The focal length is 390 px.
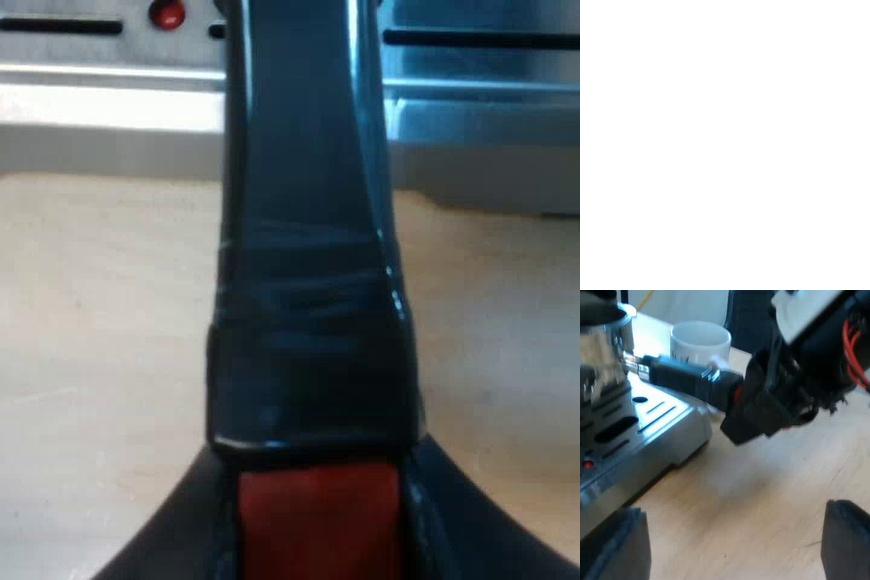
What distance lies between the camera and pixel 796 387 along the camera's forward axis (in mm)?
235

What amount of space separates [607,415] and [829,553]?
34.5cm

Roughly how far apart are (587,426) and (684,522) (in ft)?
0.46

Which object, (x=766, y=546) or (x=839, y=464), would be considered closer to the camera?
(x=766, y=546)

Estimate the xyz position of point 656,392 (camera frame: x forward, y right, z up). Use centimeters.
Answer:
(46.2, -8.2, 5.0)

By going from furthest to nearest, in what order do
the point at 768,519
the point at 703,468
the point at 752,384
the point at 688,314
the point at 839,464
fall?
1. the point at 688,314
2. the point at 839,464
3. the point at 703,468
4. the point at 768,519
5. the point at 752,384

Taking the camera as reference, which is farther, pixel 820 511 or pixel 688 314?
pixel 688 314

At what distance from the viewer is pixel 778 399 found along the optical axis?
0.765 ft

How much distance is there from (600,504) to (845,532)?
0.28 m

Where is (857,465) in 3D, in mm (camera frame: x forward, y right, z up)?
(485, 165, -38)

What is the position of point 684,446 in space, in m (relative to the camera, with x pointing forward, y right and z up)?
(0.428, -0.045, -0.013)

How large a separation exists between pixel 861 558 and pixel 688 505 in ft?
1.05

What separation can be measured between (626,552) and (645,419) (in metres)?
0.33

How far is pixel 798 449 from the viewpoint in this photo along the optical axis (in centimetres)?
49.9

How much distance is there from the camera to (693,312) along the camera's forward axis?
4.798ft

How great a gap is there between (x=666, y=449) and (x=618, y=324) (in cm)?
13.8

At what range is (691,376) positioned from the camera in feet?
0.94

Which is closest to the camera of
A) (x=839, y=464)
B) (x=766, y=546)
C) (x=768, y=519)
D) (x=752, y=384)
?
(x=752, y=384)

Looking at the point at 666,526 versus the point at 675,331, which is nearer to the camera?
the point at 666,526

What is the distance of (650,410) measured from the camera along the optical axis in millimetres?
430

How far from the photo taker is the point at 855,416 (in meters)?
0.58

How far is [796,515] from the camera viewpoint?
0.41 m

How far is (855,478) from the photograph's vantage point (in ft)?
1.52
